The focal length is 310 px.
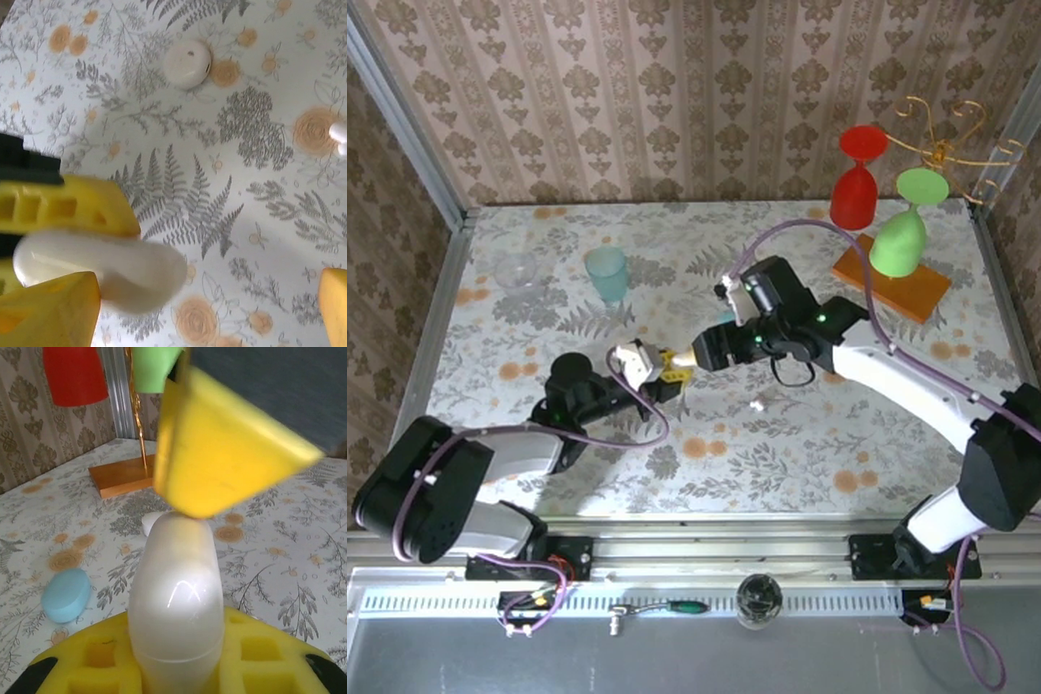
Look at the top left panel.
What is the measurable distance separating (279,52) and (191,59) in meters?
0.082

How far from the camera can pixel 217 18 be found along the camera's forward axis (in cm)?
30.9

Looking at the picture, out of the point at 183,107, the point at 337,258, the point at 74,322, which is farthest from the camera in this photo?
the point at 183,107

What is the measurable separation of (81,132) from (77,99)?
0.151ft

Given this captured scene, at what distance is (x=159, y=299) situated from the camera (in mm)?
104

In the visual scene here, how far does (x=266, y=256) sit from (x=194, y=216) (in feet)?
0.245

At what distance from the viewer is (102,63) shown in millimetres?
381

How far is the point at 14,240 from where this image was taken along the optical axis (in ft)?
0.497

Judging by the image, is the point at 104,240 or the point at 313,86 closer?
the point at 104,240

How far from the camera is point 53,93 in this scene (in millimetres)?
417

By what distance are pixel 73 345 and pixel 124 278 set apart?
0.025 meters

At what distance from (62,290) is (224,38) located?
0.934ft

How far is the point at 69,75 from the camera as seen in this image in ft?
1.332

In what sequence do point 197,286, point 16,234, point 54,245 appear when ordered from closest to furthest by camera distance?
point 54,245
point 16,234
point 197,286

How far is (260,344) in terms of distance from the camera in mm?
242

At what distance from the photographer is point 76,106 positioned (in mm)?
391

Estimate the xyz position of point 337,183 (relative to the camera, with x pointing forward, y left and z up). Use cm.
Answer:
(23.0, -12.9, -0.8)

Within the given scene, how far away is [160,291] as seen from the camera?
0.103 meters

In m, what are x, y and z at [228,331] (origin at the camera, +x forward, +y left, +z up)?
(0.256, -0.047, -0.132)

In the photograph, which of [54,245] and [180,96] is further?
[180,96]

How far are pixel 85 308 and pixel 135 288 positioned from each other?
0.018 metres

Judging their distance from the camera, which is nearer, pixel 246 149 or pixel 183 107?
pixel 246 149

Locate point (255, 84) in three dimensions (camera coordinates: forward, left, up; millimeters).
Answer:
(277, -76, 83)
